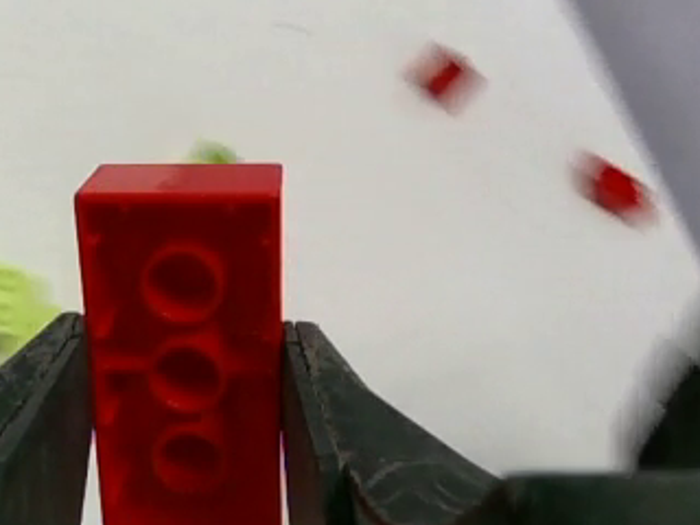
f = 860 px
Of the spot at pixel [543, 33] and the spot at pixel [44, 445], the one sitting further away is the spot at pixel [543, 33].
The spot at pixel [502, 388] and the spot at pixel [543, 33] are fifteen inches apart.
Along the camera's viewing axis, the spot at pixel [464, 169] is twenty-five inches out.
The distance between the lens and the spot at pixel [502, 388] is twenty-three inches.
